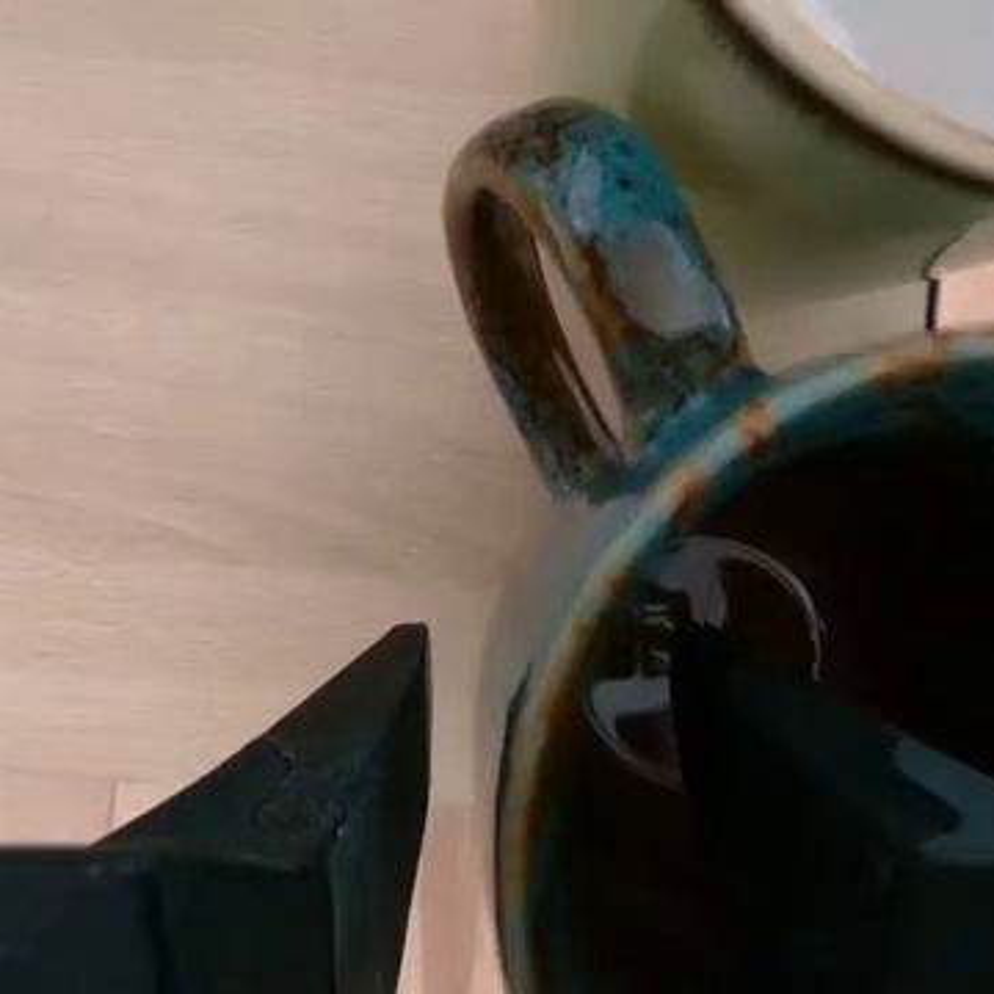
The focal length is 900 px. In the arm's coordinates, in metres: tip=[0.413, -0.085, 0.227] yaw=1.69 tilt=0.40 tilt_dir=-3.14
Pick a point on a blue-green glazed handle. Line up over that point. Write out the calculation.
Blue-green glazed handle: at (583, 277)
Spot straight below the gripper: (564, 656)
Offset right in the picture ≈ 0.000 m
Offset up in the picture ≈ 0.040 m
Picture right, in the arm's axes = (cos(yaw), sin(yaw)) = (cos(1.69), sin(1.69)) = (-0.119, 0.993)
Picture up, in the arm's axes = (-sin(yaw), cos(yaw)) = (-0.993, -0.119)
Move = offset right * picture right + offset up * picture up = 0.000 * (-0.119, 0.993) + 0.040 * (-0.993, -0.119) = (-0.040, -0.005) m
New position = tip + move = (0.413, -0.085) + (-0.040, -0.005) = (0.373, -0.090) m
Distance to move = sqrt((-0.040)^2 + (-0.005)^2) = 0.040 m
Lined up before the move (within 0.02 m)? 0.040 >= 0.02, so no
